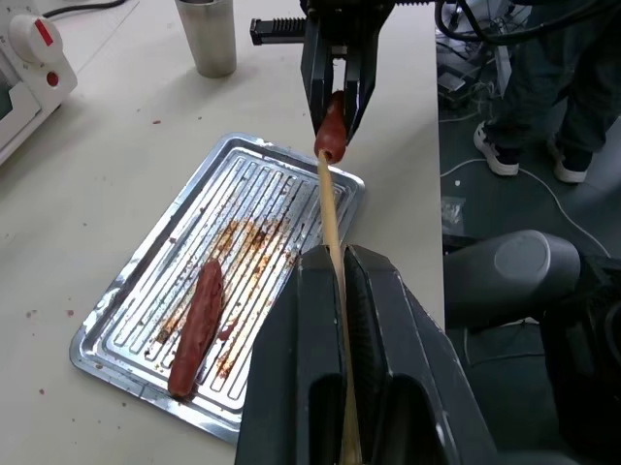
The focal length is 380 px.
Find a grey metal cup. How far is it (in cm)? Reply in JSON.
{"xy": [208, 21], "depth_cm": 39.5}
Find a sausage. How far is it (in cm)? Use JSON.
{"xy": [206, 307], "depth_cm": 26.6}
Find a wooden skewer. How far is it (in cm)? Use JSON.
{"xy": [350, 446], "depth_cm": 6.9}
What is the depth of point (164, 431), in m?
0.231
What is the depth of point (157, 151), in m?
0.379
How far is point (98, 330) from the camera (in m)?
0.270
